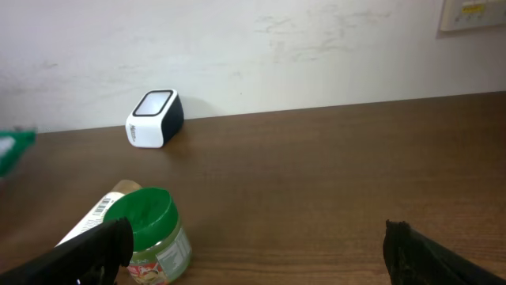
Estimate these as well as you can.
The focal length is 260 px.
Q: How far sideways must you move the gripper to be aligned with the jar @ [162, 248]?
A: 3.3 inches to the left
Q: How far in front of the tool tip does the jar @ [162, 248] sit along the tool axis, ignoring sideways offset?
A: 4.2 inches
